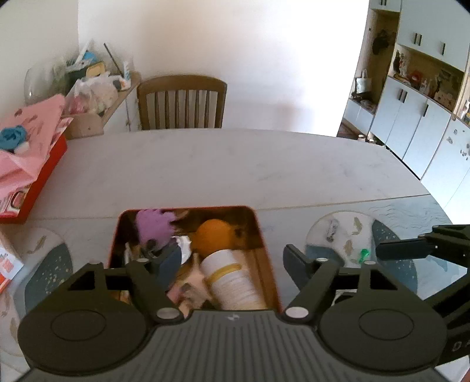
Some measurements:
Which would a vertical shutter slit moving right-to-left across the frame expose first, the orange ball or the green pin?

the green pin

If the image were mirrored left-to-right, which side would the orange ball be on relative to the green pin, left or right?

right

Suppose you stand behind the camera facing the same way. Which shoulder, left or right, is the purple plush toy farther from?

right

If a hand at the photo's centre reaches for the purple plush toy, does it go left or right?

left

